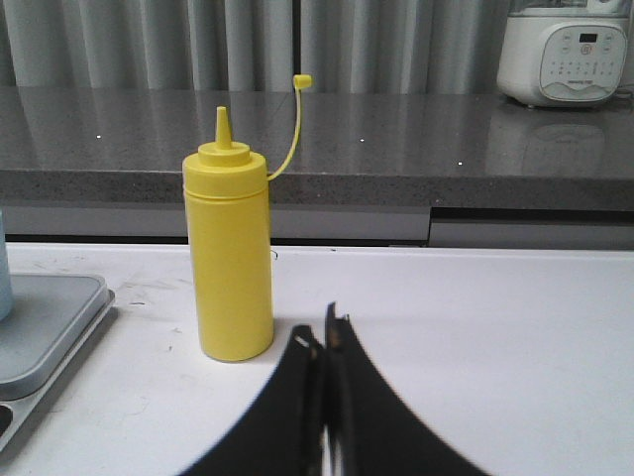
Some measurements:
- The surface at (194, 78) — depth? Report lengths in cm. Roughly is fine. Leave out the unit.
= 115
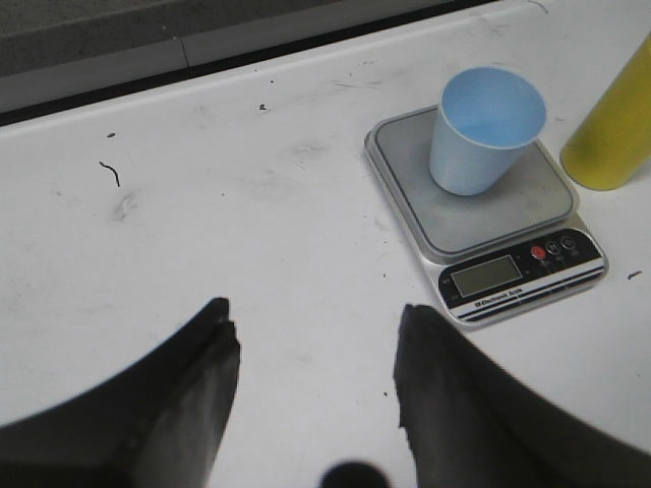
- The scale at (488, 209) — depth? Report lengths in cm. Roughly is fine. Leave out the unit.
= 41
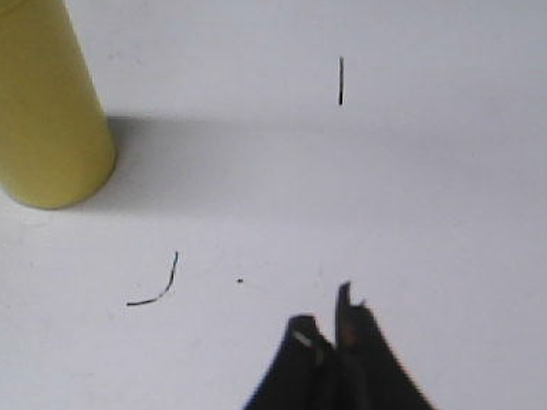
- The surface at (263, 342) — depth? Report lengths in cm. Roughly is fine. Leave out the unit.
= 35
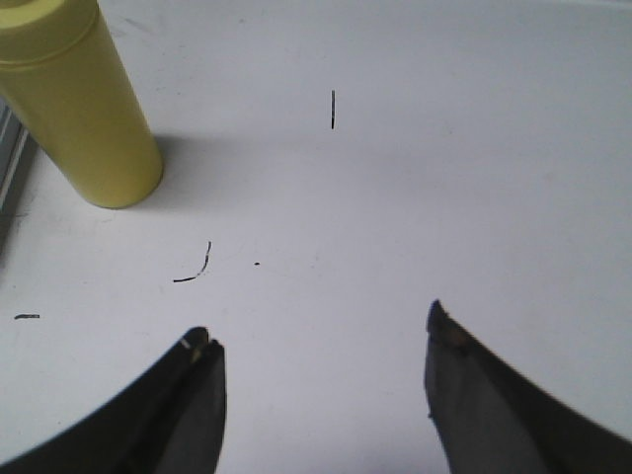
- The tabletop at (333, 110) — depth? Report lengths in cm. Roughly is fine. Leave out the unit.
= 40
